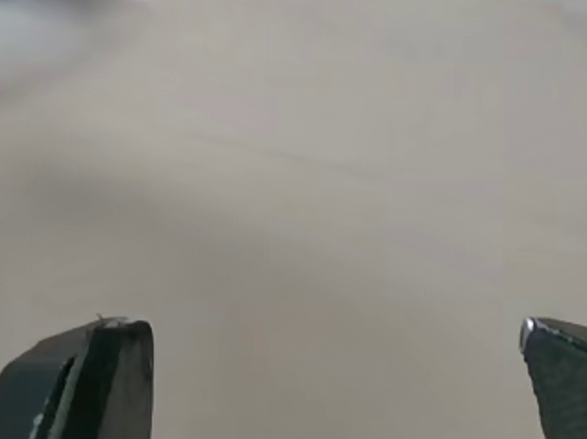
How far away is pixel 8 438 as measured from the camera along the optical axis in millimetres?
63

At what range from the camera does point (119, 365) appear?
0.254ft

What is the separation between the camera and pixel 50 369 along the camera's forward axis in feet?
0.237

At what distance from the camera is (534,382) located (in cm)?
10.1

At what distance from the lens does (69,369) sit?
73 mm
